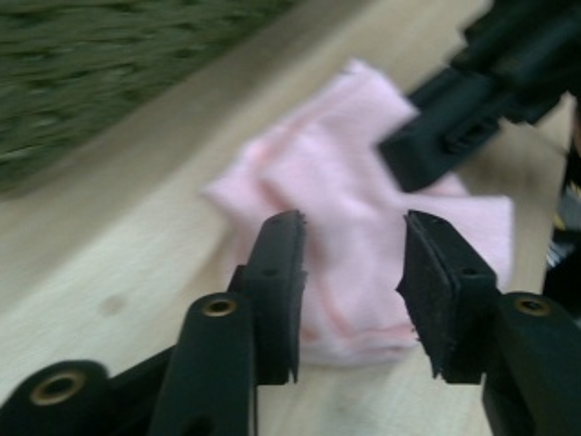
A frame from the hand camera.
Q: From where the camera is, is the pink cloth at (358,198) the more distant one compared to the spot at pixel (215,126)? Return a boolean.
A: False
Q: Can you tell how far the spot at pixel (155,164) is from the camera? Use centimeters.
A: The spot at pixel (155,164) sits about 15 centimeters away.
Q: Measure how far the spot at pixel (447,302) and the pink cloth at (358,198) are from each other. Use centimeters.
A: It comes to 4 centimeters.
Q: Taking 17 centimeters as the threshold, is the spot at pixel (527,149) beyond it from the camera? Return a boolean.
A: True
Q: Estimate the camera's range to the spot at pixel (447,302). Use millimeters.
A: Roughly 69 millimeters from the viewpoint.
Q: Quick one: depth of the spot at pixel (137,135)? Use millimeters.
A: About 153 millimeters from the camera.
